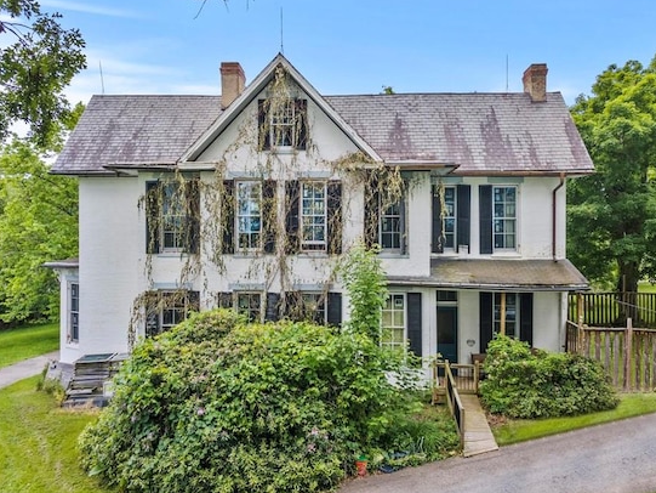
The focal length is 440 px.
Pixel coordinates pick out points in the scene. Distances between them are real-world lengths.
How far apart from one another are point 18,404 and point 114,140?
8.58m

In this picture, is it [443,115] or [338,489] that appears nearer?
[338,489]

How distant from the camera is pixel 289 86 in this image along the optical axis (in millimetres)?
12694

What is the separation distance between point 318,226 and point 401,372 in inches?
203

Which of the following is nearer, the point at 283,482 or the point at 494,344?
the point at 283,482

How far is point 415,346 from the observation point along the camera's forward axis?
501 inches

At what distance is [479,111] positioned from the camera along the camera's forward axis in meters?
15.6

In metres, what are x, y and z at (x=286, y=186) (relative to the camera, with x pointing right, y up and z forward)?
(-1.21, 1.77, 12.95)

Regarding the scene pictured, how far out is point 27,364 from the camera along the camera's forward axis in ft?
60.9

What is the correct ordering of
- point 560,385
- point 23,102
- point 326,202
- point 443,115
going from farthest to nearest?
point 443,115, point 326,202, point 560,385, point 23,102

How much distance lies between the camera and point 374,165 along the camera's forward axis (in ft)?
41.0

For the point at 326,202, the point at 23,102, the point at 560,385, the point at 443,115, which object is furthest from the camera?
the point at 443,115

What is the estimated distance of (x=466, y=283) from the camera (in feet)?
39.8

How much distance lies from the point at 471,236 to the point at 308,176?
18.2 feet

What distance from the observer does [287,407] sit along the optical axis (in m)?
8.15

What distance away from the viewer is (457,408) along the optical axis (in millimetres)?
9670

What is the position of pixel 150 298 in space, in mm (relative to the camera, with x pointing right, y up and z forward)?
(-5304, -1538, 13274)

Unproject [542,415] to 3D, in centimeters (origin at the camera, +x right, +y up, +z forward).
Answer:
(483, -380, 991)

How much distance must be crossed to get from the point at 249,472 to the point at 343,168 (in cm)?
819

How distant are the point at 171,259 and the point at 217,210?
82.4 inches

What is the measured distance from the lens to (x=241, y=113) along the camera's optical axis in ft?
42.4

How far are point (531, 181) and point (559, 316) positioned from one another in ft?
13.9

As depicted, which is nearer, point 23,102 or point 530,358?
point 23,102
